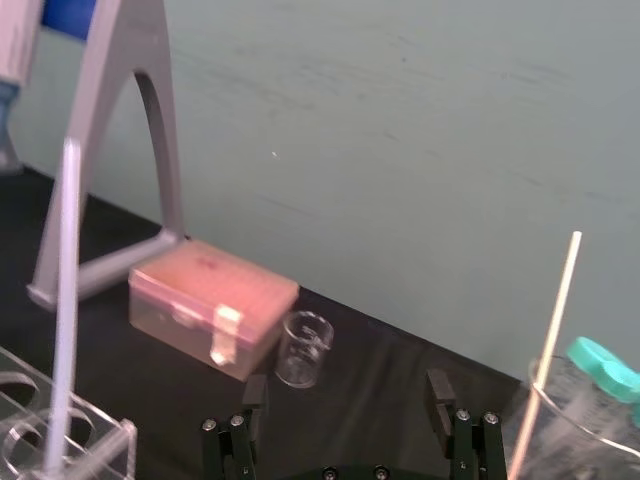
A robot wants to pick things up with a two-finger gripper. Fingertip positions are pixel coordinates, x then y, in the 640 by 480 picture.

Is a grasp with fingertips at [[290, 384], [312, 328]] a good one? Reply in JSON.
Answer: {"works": true}

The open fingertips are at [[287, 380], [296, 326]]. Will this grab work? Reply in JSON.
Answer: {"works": true}

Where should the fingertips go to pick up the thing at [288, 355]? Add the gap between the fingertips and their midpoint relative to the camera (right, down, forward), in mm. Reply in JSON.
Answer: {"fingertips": [[271, 362], [330, 360]], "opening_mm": 51, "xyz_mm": [-18, 93, 319]}

